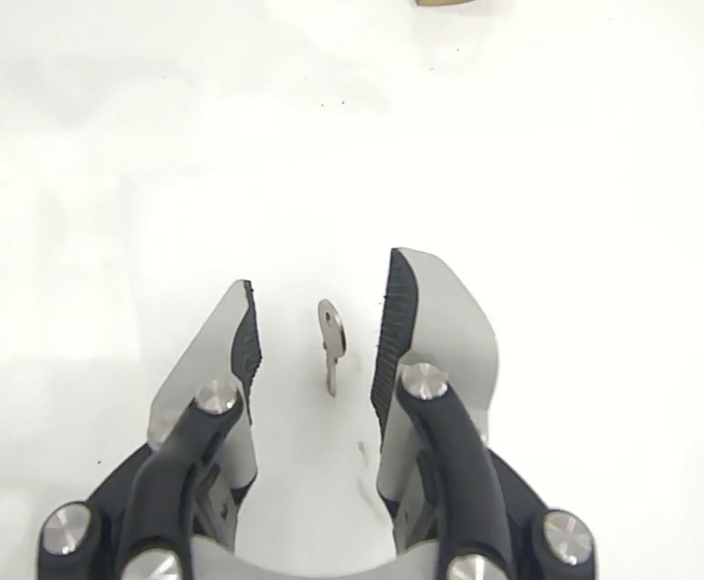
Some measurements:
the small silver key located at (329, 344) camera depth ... 154 mm
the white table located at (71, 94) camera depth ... 146 mm
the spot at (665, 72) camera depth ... 244 mm
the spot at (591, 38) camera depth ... 230 mm
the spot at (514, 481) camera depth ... 80 mm
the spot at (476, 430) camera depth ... 80 mm
